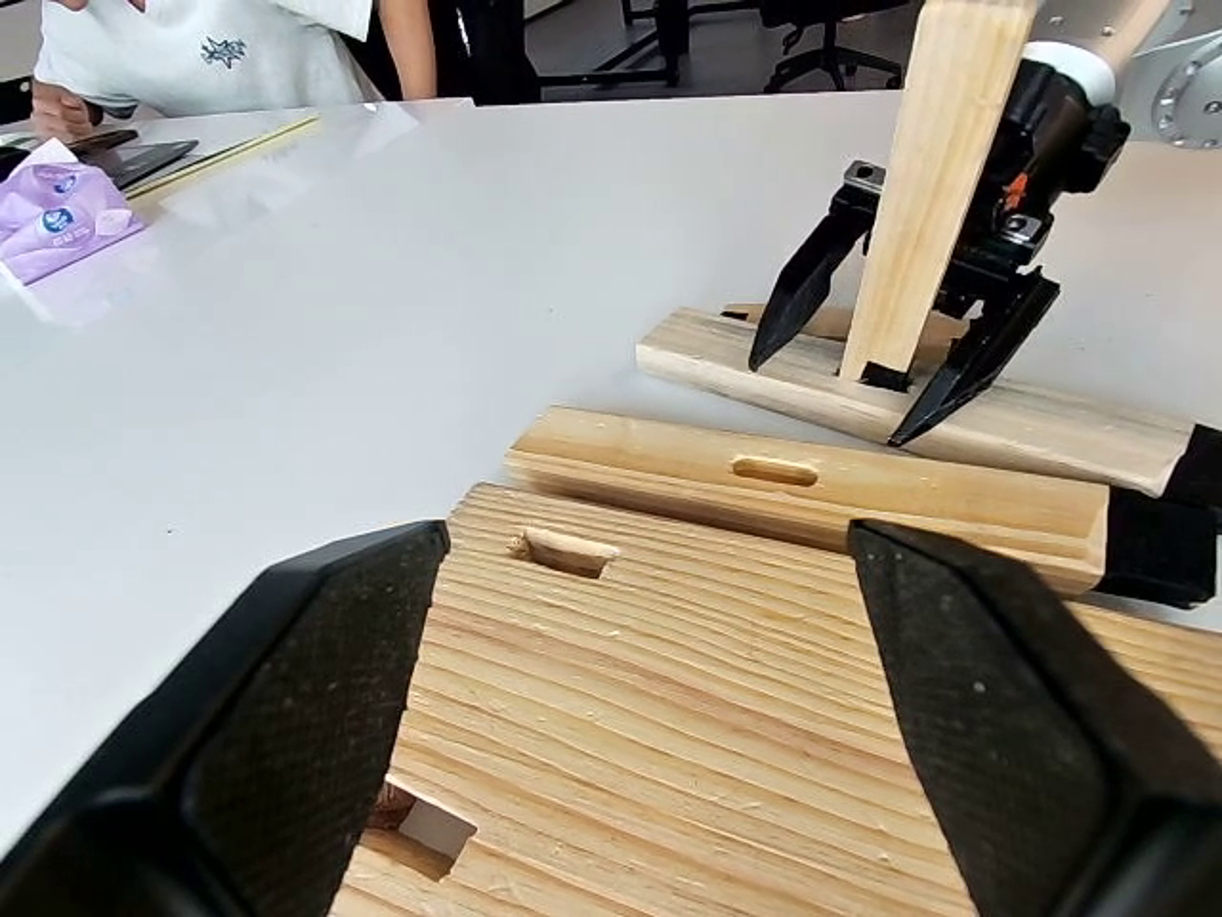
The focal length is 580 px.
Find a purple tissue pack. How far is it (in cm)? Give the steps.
Position in the image: (65, 211)
Edge pixels: (30, 157), (79, 258)
Size in the image = √((79 − 30)² + (258 − 157)²) = 112 px
Real size ≈ 9.5 cm
Depth = focal length × real size ÷ size in the image = 580 × 9.5 ÷ 112 = 49.2 cm
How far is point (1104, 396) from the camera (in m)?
0.241
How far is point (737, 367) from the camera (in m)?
0.264
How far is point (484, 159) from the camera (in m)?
0.539
